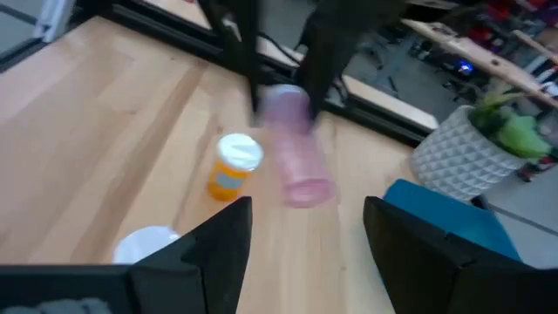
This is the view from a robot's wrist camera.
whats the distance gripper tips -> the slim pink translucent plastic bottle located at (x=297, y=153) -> About 35 millimeters
